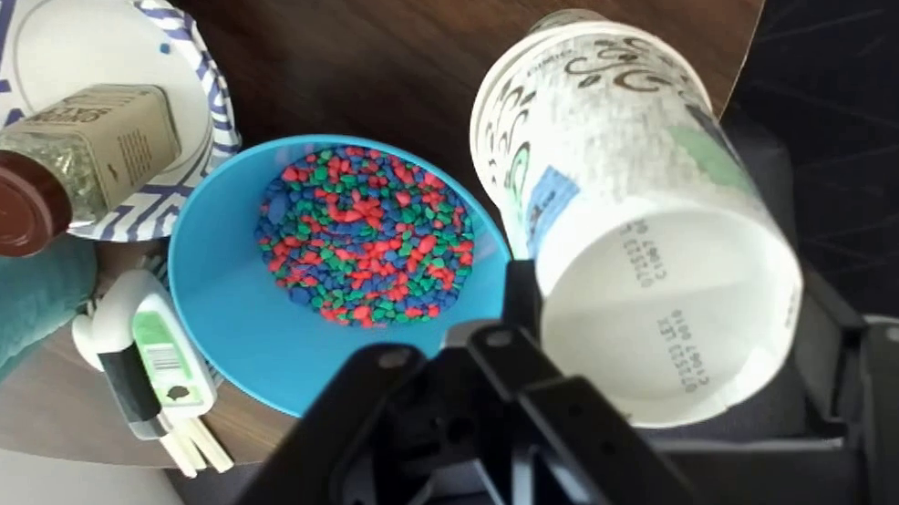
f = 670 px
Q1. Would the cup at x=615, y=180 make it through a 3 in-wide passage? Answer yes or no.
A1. yes

